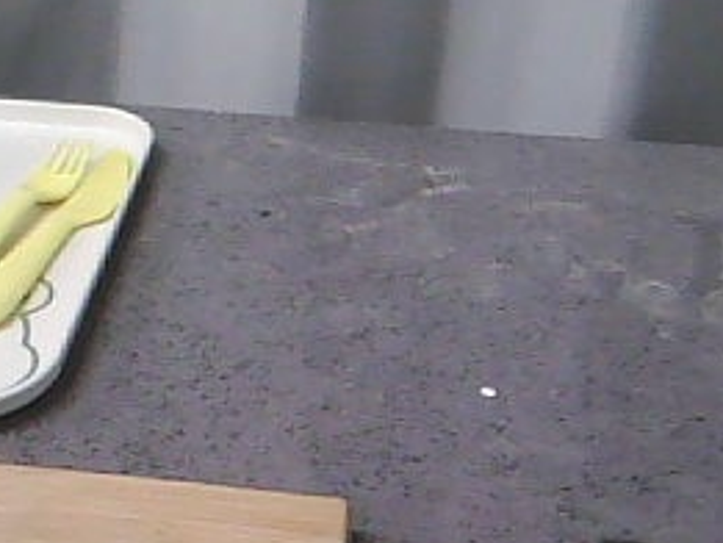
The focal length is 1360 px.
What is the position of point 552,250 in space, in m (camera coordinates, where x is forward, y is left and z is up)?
(0.612, -0.085, 0.009)

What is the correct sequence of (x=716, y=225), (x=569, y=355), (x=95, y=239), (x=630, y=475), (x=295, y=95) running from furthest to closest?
(x=295, y=95)
(x=716, y=225)
(x=95, y=239)
(x=569, y=355)
(x=630, y=475)

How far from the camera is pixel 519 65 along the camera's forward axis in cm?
72.8

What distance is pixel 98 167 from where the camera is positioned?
25.02 inches

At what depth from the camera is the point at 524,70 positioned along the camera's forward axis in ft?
2.392

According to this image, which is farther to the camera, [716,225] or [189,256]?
[716,225]

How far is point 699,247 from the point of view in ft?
2.043

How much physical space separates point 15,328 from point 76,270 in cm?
4.8

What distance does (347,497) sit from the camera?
451mm

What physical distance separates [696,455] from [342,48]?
1.083ft

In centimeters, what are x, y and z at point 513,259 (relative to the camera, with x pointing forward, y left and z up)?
(60.2, -6.7, 0.5)

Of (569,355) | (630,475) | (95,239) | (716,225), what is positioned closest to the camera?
(630,475)

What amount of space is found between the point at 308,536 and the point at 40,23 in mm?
441

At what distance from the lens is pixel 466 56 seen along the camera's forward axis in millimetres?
730

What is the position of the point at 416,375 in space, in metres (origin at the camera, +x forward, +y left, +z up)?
(0.517, -0.021, -0.039)

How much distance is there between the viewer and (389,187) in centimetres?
65.9

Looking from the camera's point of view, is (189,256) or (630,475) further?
(189,256)

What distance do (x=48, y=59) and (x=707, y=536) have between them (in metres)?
0.475

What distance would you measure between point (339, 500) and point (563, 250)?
229 mm

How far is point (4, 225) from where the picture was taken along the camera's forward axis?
57.5 cm

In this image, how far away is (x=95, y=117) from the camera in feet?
2.216

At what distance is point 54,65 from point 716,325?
0.402m
